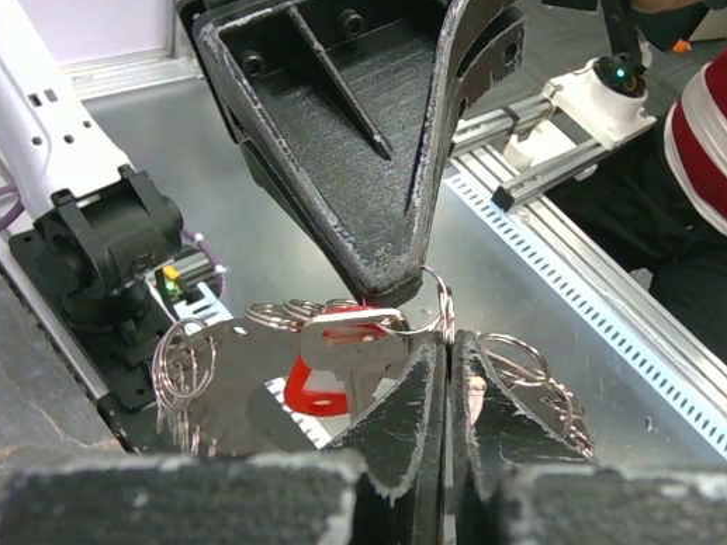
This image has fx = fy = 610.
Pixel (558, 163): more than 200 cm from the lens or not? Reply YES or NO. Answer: NO.
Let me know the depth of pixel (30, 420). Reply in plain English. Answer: Its depth is about 49.4 cm.
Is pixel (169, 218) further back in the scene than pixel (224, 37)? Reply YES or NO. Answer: YES.
